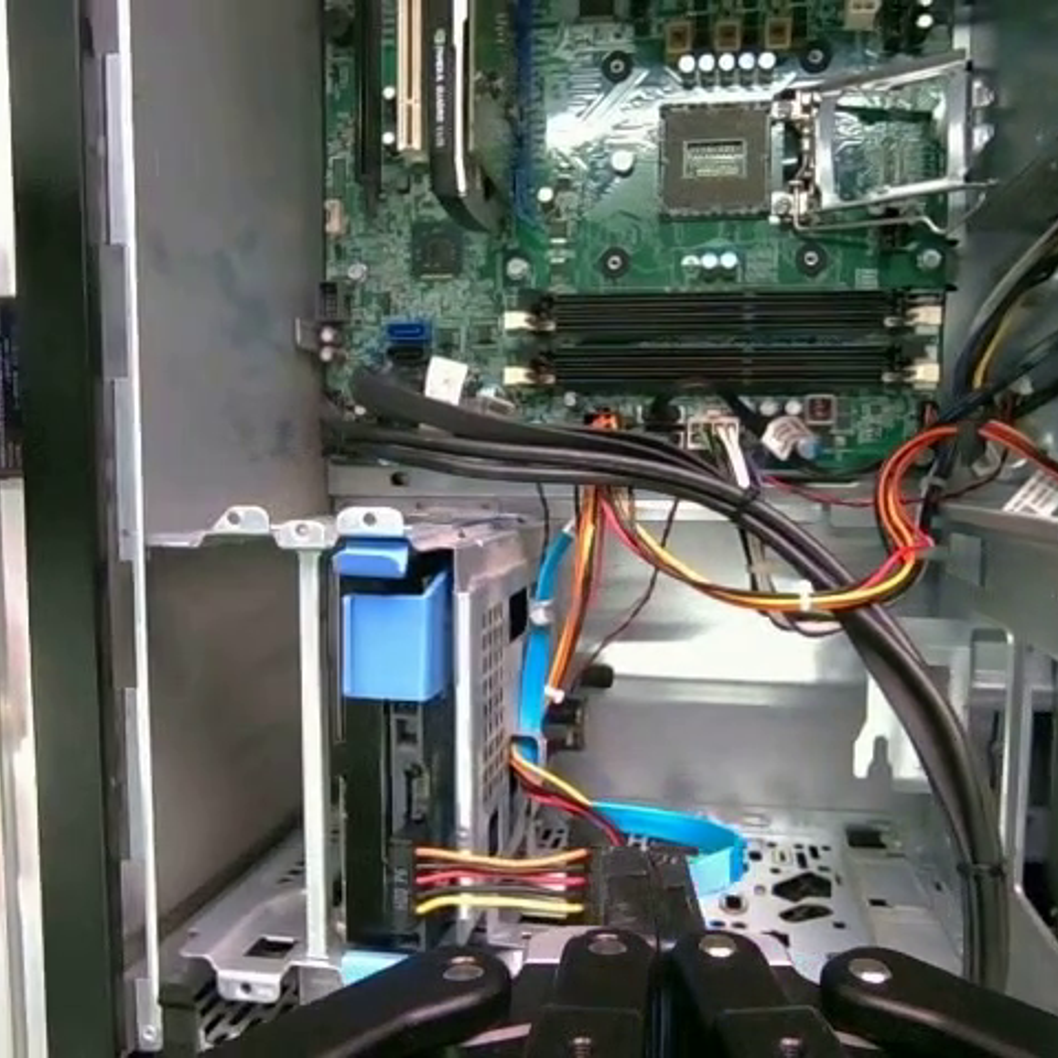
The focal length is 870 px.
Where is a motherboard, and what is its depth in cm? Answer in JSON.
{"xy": [633, 214], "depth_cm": 34.0}
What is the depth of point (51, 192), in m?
0.20
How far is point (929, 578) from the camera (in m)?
0.34
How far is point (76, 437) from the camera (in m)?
0.21
